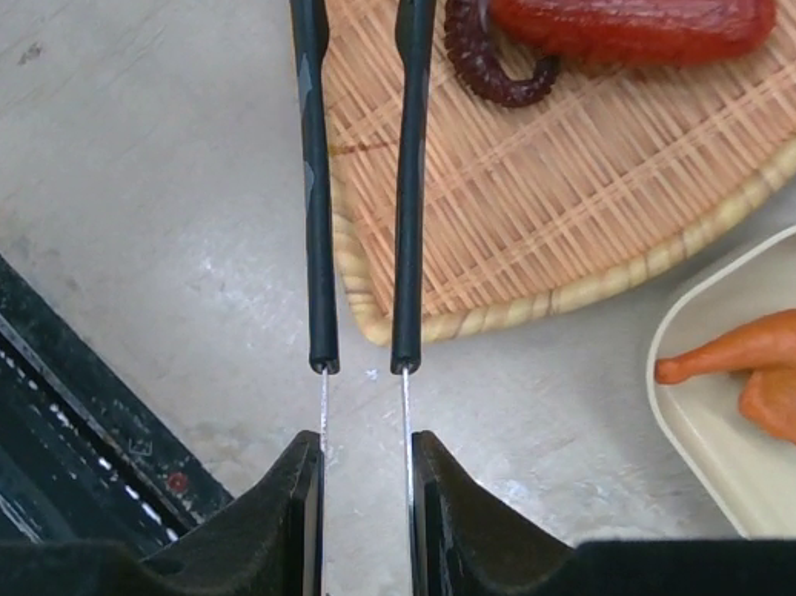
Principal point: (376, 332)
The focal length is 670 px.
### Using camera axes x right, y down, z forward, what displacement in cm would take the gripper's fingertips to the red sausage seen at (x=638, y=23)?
9.2, -13.2, 7.9

